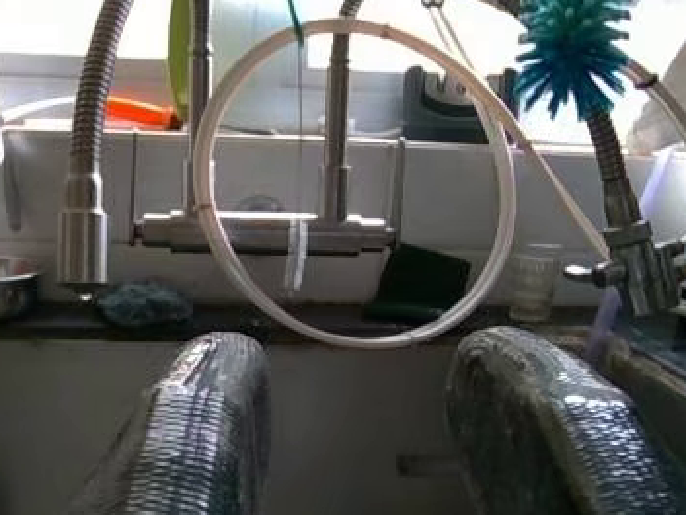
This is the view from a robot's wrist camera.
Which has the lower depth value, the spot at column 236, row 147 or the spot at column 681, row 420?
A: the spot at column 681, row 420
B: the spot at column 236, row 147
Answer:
A
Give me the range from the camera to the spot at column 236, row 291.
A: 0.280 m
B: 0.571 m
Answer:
B
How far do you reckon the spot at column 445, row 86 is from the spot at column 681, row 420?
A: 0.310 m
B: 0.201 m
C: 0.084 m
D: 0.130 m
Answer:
A
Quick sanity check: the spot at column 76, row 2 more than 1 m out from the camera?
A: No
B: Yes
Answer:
A
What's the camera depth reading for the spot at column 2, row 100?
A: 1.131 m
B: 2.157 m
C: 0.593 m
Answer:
C
